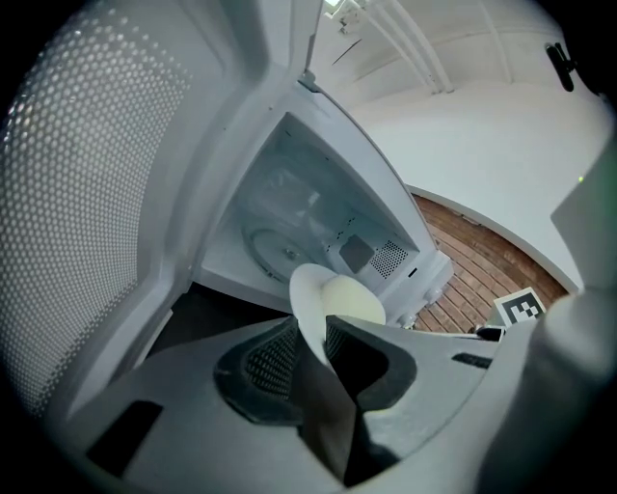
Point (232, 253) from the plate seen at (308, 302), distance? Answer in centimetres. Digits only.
14.1
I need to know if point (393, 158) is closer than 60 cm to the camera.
no
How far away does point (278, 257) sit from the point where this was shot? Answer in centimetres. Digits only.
27.3
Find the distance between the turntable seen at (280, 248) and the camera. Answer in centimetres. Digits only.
30.5
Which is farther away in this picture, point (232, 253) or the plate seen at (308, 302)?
point (232, 253)
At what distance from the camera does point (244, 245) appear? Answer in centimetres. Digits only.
22.9
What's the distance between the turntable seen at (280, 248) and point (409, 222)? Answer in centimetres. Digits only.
24.0
